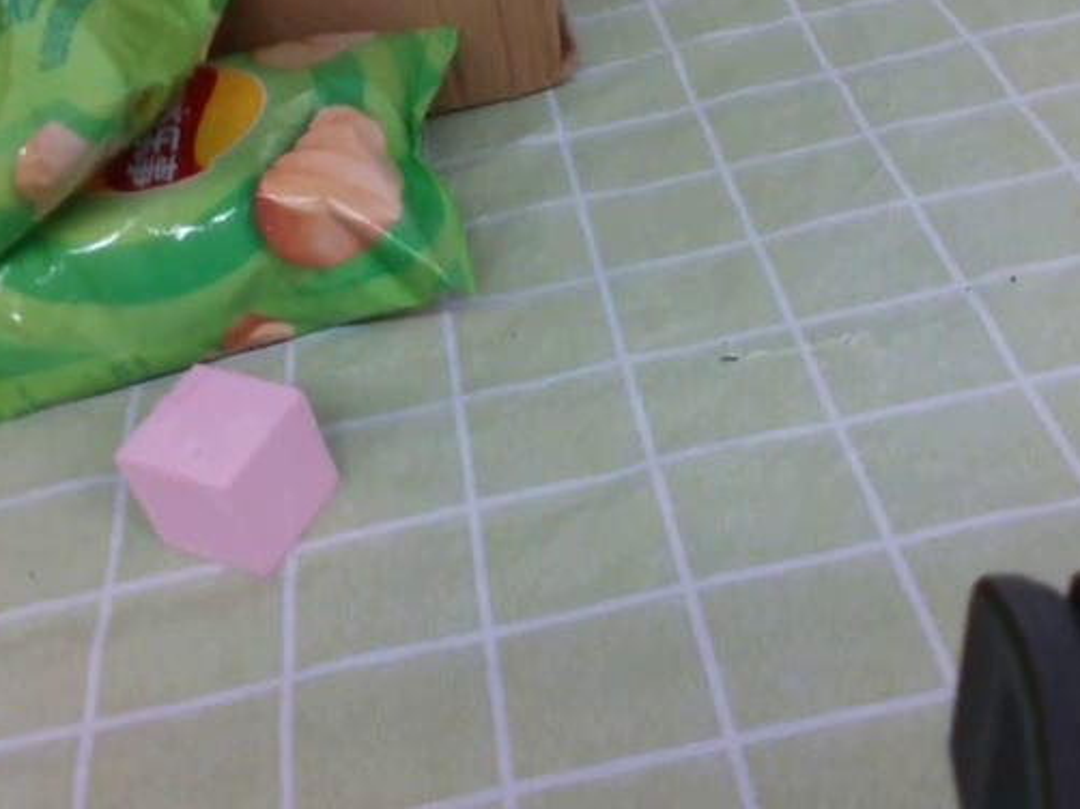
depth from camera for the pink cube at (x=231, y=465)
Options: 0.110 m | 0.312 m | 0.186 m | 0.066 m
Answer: 0.312 m
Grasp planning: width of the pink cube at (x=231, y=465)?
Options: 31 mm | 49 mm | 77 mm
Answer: 49 mm
